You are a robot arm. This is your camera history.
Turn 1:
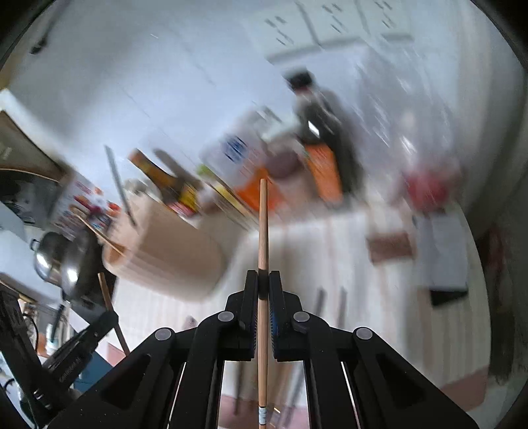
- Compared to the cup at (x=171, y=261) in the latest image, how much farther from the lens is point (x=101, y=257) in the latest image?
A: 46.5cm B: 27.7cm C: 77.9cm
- B
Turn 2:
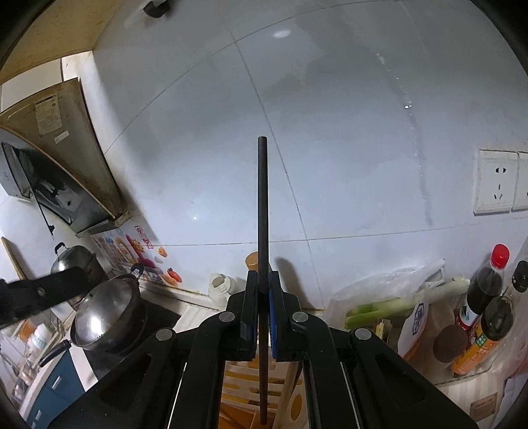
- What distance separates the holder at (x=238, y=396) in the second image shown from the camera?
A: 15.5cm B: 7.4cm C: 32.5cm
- A
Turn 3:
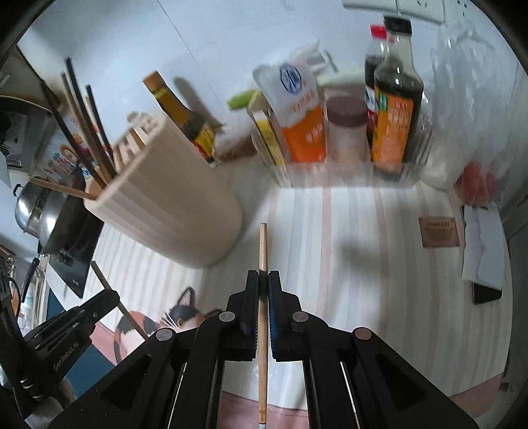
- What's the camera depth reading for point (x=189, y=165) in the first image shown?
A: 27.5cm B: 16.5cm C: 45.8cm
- C
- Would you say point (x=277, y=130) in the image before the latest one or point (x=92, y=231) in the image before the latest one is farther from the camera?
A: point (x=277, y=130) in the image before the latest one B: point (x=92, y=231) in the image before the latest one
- B
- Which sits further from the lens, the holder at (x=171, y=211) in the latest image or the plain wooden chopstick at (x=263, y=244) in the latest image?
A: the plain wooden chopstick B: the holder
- B
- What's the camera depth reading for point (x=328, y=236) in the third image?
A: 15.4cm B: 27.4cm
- B
